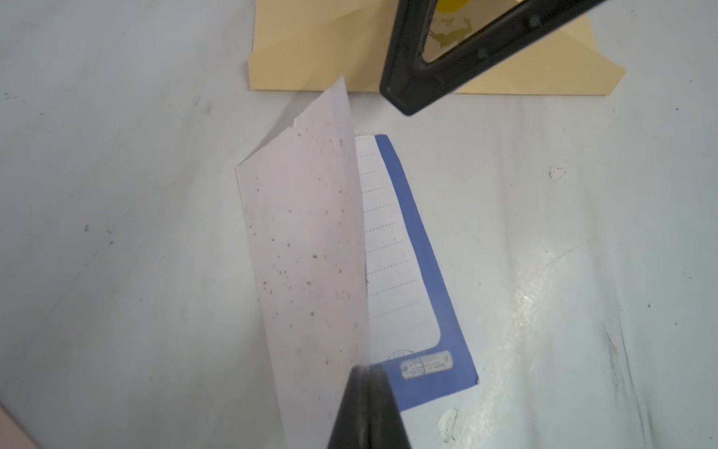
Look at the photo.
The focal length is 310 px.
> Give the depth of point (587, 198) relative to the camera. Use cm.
17.6 centimeters.
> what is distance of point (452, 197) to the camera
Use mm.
171 millimeters.
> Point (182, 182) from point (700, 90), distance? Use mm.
327 millimeters.
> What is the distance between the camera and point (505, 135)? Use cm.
18.1 centimeters.
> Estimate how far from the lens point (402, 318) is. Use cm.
15.6 centimeters.
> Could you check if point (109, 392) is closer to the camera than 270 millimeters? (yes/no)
Yes.
